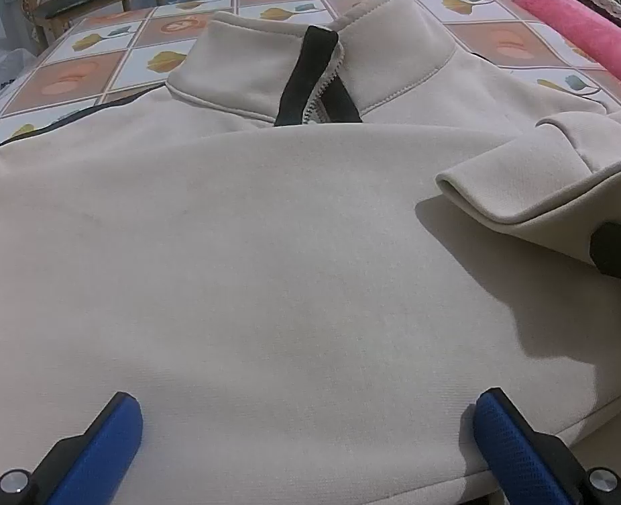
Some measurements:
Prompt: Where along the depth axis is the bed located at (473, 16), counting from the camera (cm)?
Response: 35.7 centimeters

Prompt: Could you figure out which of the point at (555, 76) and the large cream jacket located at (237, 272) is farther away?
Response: the point at (555, 76)

